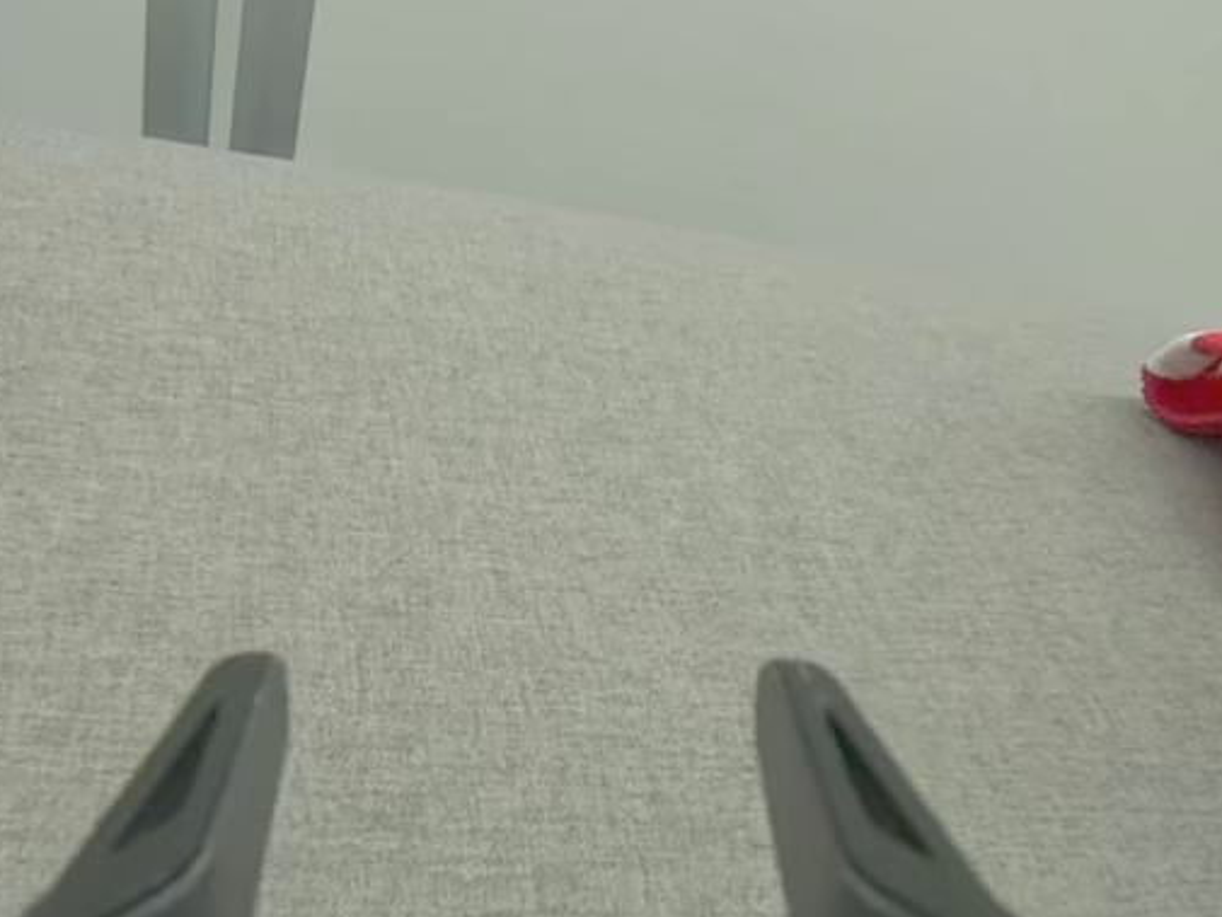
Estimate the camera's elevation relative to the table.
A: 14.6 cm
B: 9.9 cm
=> A
